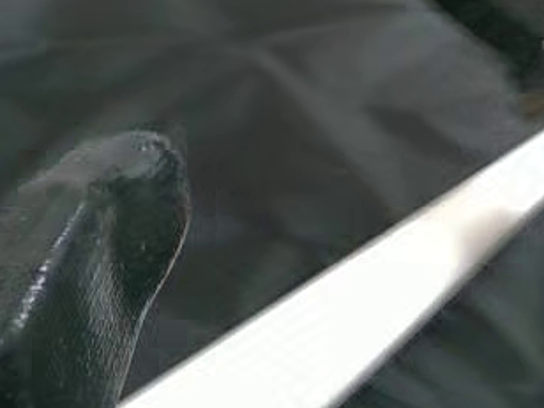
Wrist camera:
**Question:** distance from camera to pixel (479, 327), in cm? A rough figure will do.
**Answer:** Its depth is about 29 cm.

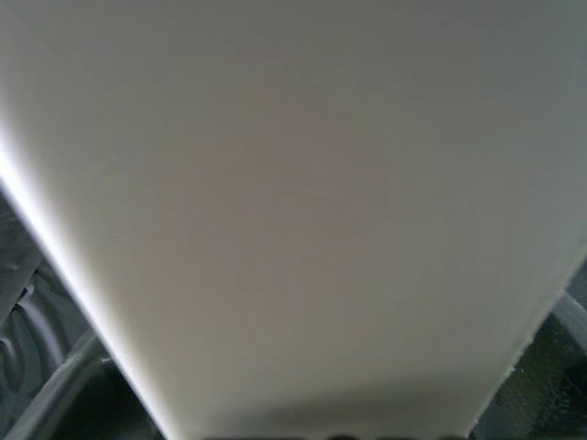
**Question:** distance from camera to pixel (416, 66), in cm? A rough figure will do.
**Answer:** Its depth is about 4 cm.

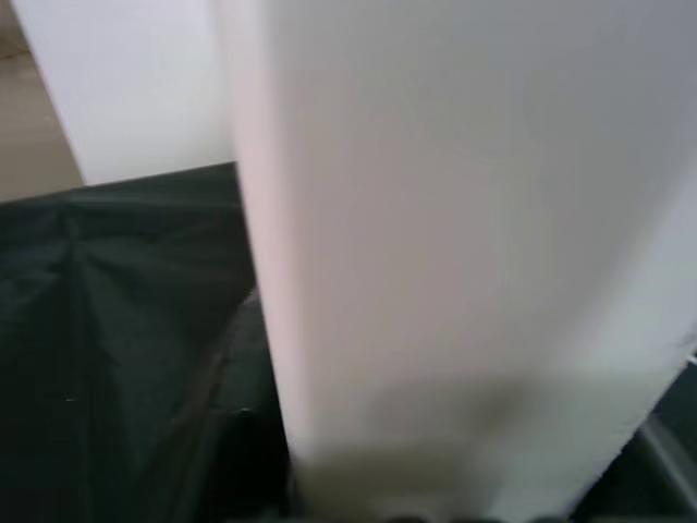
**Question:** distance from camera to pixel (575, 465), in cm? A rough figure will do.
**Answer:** Its depth is about 6 cm.

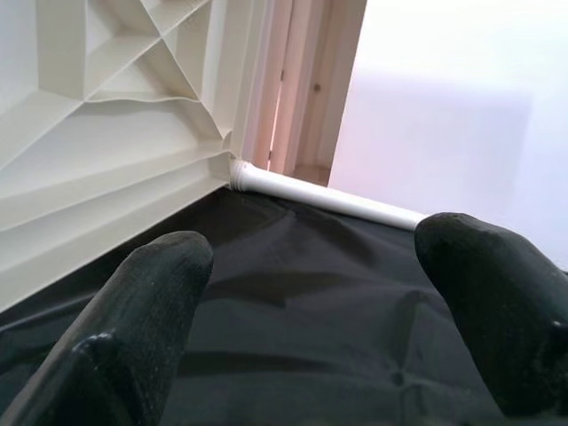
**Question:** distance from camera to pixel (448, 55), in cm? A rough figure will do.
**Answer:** Its depth is about 54 cm.

